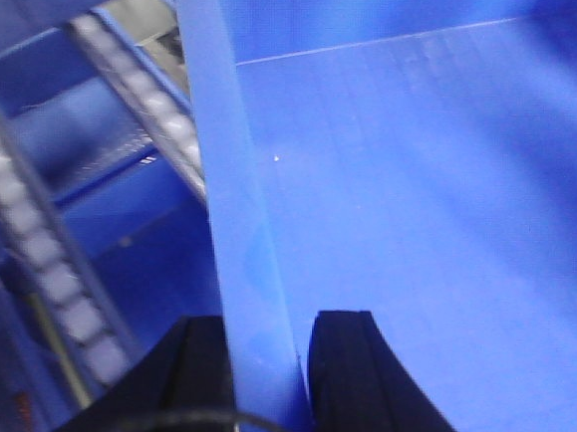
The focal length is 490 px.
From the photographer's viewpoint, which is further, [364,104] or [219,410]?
[364,104]

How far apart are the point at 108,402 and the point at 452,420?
0.719ft

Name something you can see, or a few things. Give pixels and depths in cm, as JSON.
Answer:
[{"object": "blue bin", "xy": [407, 236], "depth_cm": 29.8}, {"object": "bright-blue rectangular plastic bin", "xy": [407, 185], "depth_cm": 31.2}]

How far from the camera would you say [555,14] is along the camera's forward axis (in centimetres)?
39.3

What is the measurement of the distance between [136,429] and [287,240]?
0.728 feet

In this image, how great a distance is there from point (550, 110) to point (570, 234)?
3.71 inches

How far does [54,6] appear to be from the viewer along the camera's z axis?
1.682ft

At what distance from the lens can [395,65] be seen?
14.06 inches

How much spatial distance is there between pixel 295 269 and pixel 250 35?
6.31 inches

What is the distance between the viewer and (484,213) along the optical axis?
1.019 feet

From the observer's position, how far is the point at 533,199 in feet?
1.054

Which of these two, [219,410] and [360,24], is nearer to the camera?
[219,410]

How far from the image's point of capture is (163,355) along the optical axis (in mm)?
94

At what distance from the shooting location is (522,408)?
0.261 m

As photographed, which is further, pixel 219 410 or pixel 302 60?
pixel 302 60

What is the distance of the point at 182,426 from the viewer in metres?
0.078

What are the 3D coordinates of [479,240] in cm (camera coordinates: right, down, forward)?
(11.4, 1.4, 30.3)

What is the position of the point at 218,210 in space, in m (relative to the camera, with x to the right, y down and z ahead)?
(-0.015, -0.001, 0.106)
